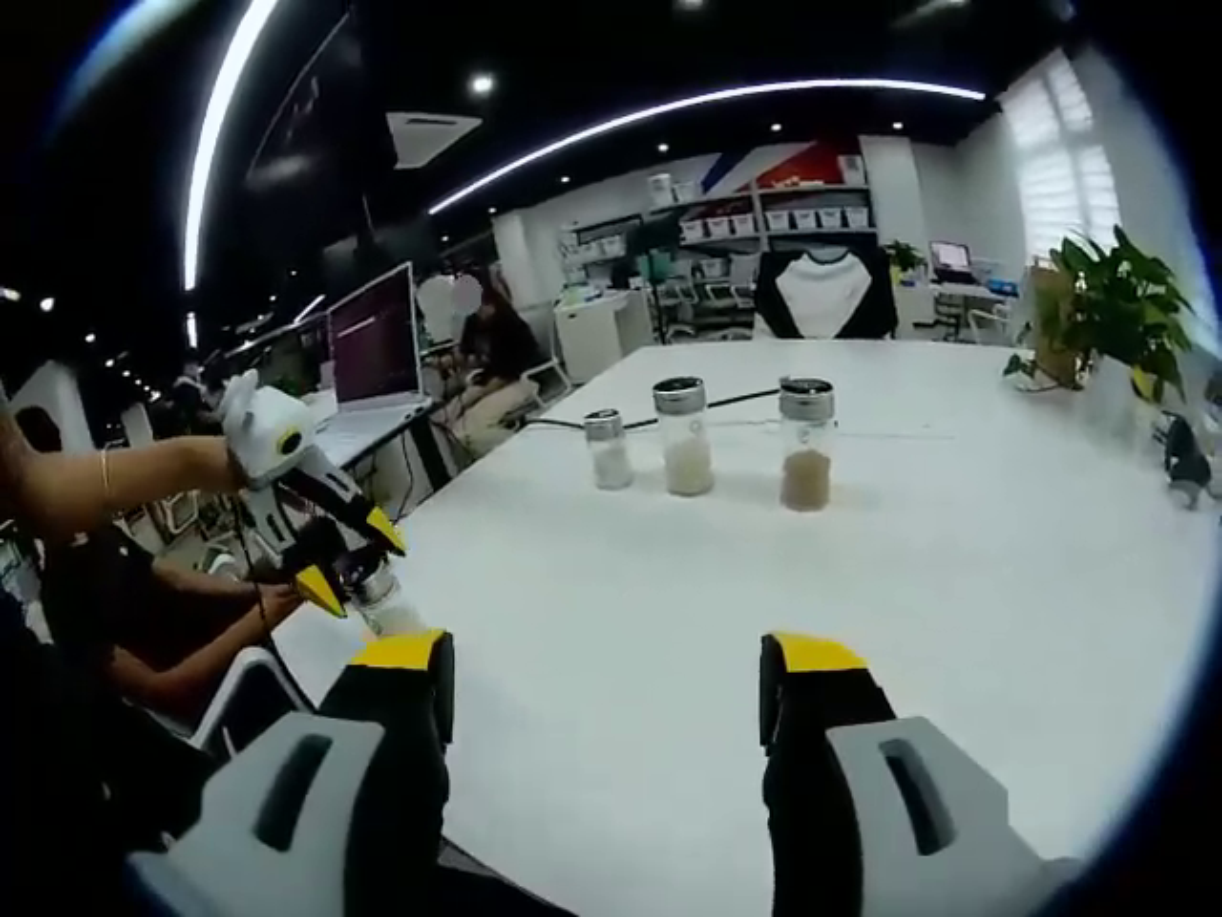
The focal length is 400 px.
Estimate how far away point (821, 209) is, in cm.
347.8
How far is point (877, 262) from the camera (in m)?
0.858
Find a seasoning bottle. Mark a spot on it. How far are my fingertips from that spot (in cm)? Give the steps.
Where the fingertips would meet: at (639, 622), depth: about 12.8 cm
Seasoning bottle: at (680, 400), depth: about 40.1 cm
Ahead = object depth - fingertip depth = 40.1 - 12.8 = 27.3 cm
Right of the fingertips: about 6.5 cm
Down from the fingertips: about -11.4 cm
Total distance = sqrt(ahead^2 + right^2 + down^2) = sqrt(27.3^2 + 6.5^2 + (-11.4)^2) = 30.3 cm
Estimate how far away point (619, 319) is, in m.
3.789
